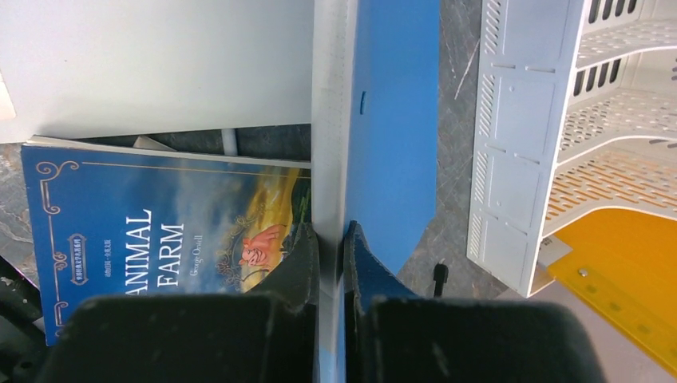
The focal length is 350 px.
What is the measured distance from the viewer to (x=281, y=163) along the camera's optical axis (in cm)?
23.1

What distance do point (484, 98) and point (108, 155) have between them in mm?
319

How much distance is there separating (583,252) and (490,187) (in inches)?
4.48

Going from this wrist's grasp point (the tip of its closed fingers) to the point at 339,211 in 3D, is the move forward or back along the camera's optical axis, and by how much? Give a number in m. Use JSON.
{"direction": "back", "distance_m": 0.028}

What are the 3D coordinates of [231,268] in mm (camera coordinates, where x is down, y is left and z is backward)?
(56, 78, -254)

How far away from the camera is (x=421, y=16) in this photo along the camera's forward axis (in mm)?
264

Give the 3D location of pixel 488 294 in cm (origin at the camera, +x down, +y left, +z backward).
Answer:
(15.2, -22.7, -51.6)

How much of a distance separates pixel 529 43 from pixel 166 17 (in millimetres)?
269

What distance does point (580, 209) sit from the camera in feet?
1.22

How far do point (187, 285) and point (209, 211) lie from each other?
0.06 m

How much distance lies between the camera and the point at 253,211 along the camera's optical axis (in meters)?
0.23

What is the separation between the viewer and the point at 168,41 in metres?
0.19

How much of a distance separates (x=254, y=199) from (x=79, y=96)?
111mm

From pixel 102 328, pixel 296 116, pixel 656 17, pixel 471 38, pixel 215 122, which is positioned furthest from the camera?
pixel 656 17

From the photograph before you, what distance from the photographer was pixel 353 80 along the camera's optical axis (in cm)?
10.5

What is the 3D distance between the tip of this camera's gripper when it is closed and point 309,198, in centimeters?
10.1

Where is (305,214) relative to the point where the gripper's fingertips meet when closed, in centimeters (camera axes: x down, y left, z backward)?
(-0.1, 2.2, -10.5)

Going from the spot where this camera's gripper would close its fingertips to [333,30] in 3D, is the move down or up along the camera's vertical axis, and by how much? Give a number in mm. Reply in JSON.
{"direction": "up", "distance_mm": 63}

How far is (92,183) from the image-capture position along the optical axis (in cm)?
18.8

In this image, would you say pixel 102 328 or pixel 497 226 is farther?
pixel 497 226

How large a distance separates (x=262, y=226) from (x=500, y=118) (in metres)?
0.25

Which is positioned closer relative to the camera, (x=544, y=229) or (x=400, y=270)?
(x=544, y=229)

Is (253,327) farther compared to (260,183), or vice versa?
(260,183)

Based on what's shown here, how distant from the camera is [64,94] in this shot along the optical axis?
180 millimetres

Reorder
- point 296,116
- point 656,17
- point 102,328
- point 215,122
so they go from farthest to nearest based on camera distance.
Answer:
point 656,17, point 296,116, point 215,122, point 102,328

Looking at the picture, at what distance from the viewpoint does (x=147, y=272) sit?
0.744 ft

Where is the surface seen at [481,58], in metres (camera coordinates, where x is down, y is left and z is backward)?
(-0.127, -0.138, -0.326)
